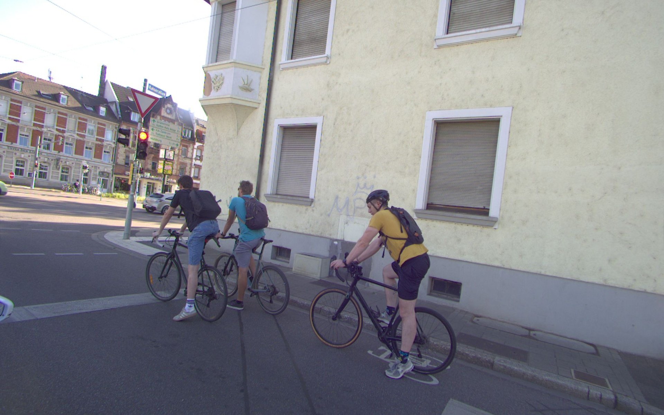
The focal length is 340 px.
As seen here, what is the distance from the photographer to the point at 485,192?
6.33 m

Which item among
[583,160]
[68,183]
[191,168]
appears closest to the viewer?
[583,160]

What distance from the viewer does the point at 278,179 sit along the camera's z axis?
8957 mm

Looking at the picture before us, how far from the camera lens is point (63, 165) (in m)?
48.9

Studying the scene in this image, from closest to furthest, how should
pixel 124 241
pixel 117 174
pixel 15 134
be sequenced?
1. pixel 124 241
2. pixel 15 134
3. pixel 117 174

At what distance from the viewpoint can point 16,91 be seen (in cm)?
4398

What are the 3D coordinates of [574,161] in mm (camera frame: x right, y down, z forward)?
(3910, -863, 5542)

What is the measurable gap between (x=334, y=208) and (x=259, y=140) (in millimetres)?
3005

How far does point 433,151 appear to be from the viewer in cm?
686

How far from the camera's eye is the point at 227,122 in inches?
382

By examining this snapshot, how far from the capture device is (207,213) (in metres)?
4.31

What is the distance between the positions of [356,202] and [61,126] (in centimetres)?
5760

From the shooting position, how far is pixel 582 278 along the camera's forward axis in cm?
539

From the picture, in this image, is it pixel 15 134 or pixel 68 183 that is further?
pixel 68 183

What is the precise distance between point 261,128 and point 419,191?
4.69 meters

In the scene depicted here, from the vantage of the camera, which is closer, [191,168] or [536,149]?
[536,149]

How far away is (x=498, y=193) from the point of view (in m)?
6.08

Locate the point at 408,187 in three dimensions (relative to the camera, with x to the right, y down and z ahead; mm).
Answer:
(1531, -565, 6970)

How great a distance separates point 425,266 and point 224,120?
8057mm

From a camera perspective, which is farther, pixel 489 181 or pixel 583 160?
pixel 489 181

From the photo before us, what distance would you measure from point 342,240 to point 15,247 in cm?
691

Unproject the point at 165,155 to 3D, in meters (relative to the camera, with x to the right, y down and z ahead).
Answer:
(-16.25, -5.68, 32.99)

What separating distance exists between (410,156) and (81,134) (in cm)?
5910
